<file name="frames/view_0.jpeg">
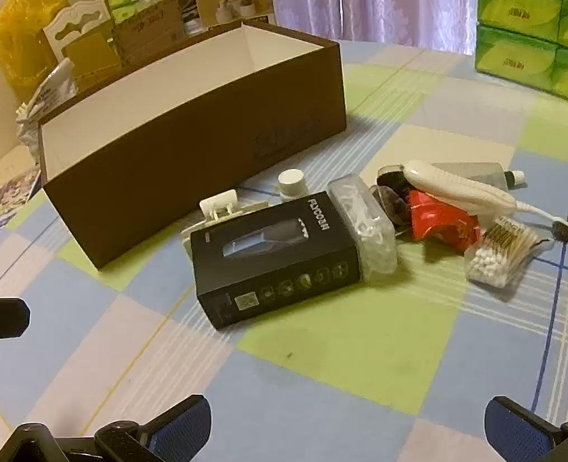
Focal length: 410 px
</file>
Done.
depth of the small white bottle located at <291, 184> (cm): 39
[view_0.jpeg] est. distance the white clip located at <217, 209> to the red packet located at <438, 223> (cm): 20
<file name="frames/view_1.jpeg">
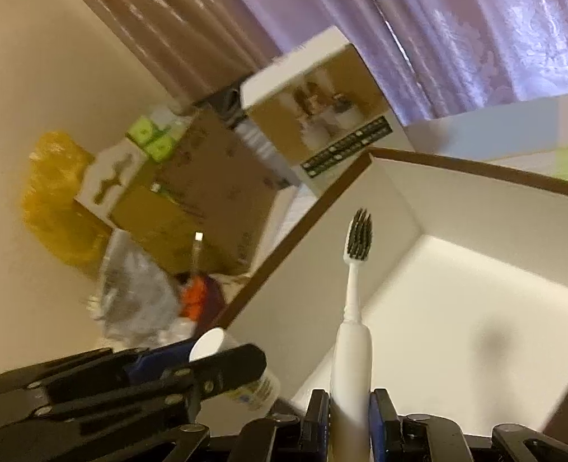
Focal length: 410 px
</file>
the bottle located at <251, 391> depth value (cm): 20
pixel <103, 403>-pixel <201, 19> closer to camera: pixel <103, 403>
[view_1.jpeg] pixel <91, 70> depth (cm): 165
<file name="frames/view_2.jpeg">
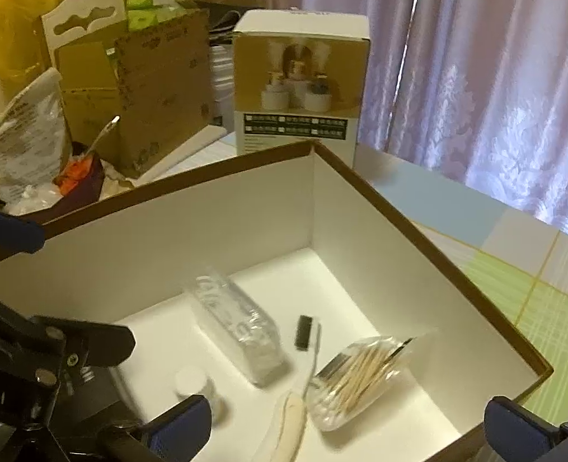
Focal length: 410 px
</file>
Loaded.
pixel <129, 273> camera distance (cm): 32
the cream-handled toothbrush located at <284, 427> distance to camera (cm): 27
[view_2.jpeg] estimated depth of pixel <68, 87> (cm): 101
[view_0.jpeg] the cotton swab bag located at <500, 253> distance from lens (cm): 30
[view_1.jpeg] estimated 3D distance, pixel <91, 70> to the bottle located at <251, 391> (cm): 188
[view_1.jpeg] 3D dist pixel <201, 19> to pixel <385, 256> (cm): 143
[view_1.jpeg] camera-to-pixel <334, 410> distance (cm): 12
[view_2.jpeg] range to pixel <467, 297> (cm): 22
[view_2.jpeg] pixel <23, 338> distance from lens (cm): 12
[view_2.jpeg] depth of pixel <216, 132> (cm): 133
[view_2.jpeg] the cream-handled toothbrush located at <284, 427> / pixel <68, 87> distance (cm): 111
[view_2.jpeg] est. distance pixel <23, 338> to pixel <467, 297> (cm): 22
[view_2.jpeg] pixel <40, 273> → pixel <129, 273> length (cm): 8
